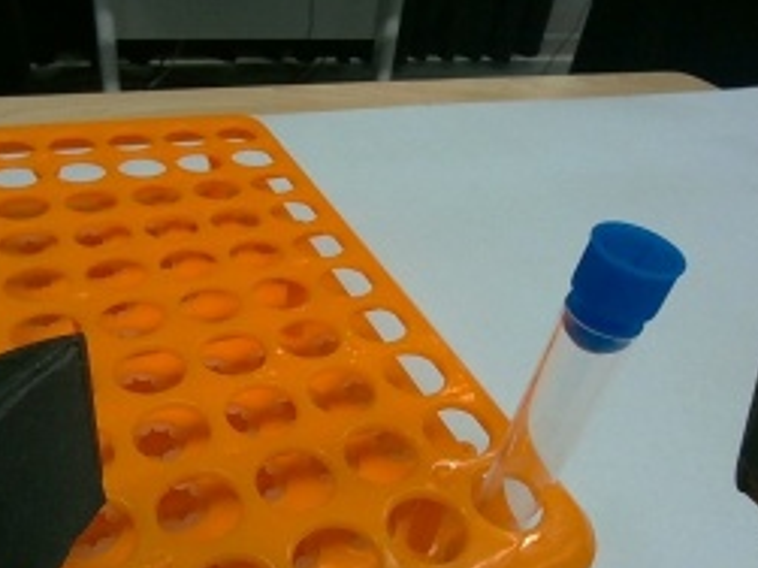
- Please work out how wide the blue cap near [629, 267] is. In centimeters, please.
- 1.5 cm
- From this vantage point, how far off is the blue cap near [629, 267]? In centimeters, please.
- 10.6 cm
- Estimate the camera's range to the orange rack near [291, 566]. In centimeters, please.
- 13.5 cm
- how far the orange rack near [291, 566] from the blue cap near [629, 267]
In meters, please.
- 0.087 m
